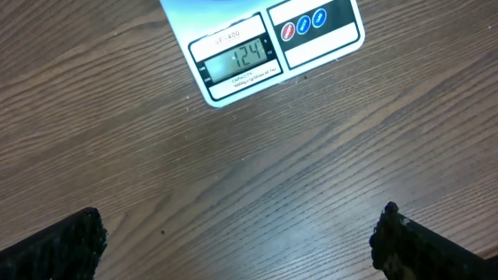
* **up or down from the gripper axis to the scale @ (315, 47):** up
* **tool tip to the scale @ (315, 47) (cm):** 20
